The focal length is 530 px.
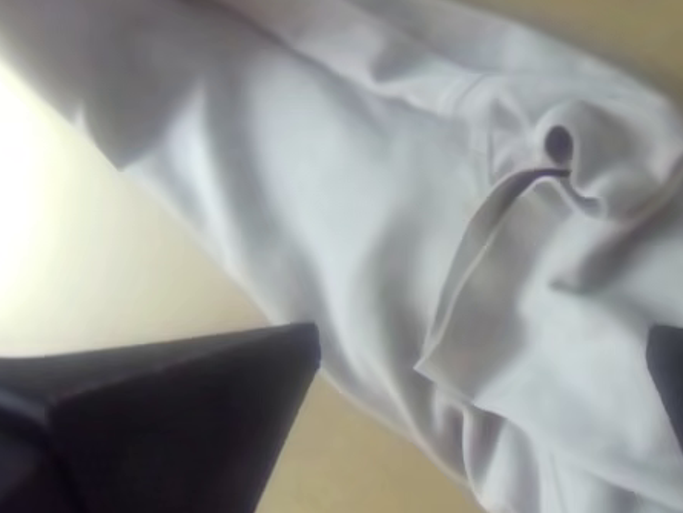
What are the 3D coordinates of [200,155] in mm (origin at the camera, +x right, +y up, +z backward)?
(-73, 48, -257)

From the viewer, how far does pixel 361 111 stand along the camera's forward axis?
0.748ft

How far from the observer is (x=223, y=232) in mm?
252

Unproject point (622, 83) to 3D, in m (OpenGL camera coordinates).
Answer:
(0.116, 0.073, -0.190)

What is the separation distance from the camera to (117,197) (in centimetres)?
29.4

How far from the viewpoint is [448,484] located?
20.6cm

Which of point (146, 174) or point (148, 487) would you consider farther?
point (146, 174)

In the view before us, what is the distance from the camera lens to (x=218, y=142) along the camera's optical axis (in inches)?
9.95

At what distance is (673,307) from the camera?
5.29 inches

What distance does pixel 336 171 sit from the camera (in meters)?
0.229

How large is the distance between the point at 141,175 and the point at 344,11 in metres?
0.145

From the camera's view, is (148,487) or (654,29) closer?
(148,487)

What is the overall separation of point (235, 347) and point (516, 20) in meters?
0.206

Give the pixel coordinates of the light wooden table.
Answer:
(28,223)

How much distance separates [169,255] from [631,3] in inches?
10.38

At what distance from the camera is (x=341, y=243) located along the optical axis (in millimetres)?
226

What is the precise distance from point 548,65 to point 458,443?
0.166 meters

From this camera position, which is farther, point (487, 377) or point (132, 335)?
point (132, 335)
